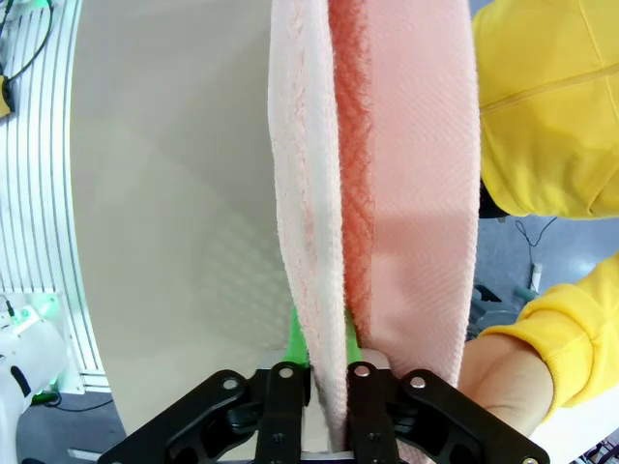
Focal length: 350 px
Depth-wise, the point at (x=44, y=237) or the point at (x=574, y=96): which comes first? The point at (x=574, y=96)
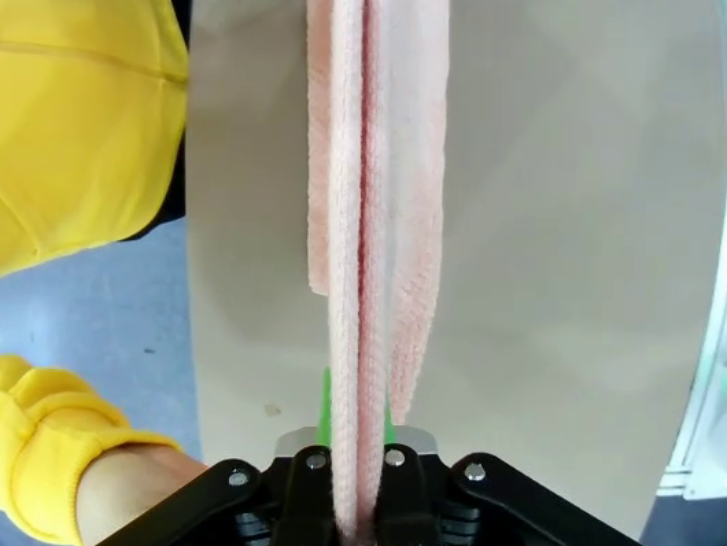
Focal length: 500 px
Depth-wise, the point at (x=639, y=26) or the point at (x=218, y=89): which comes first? The point at (x=639, y=26)
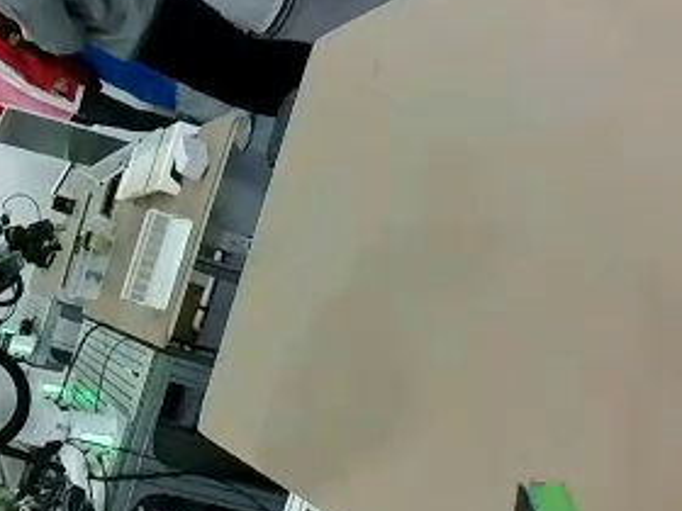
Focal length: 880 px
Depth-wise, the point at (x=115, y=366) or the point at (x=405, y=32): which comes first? The point at (x=405, y=32)
